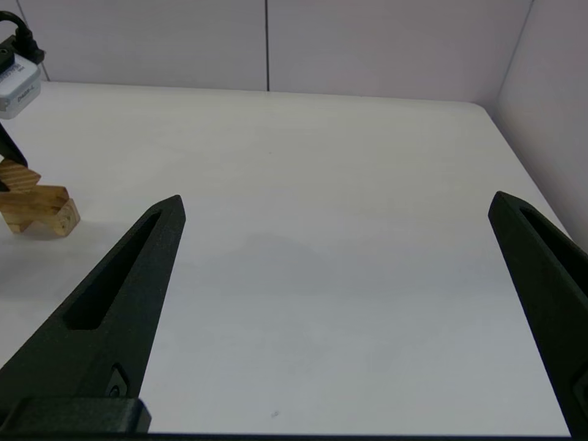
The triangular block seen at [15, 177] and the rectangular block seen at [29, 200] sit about 0.9 inches from each other.
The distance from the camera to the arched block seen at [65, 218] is 15.2 inches.
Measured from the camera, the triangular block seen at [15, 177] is 14.3 inches away.
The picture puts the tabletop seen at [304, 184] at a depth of 18.4 inches.
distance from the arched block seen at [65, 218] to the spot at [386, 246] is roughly 12.4 inches
